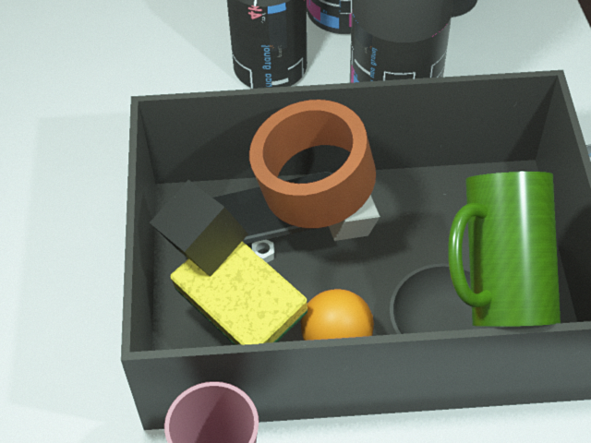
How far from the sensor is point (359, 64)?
0.937m

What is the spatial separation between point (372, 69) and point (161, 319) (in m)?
0.290

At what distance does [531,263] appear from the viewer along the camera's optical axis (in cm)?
75.7

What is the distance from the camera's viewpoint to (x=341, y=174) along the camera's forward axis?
2.719ft

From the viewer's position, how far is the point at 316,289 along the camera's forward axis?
36.37 inches

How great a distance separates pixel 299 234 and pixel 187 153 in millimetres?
128

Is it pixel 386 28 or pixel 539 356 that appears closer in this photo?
pixel 539 356

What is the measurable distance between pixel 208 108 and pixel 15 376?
0.284 metres

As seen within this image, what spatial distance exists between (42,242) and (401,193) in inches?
13.31

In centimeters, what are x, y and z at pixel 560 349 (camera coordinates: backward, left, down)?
(-78.3, -20.0, 9.6)

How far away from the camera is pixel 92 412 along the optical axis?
0.862 meters

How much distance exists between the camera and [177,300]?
0.920 m

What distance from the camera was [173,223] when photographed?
2.704ft

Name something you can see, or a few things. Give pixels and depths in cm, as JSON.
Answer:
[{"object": "nut", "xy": [264, 245], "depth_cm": 94.7}]

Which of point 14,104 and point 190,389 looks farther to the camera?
point 14,104

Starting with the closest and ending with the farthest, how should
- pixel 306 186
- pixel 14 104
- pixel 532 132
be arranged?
pixel 306 186, pixel 532 132, pixel 14 104

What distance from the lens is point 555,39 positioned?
1.104 meters

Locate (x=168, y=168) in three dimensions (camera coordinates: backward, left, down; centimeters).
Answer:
(-97.9, 12.0, -5.0)
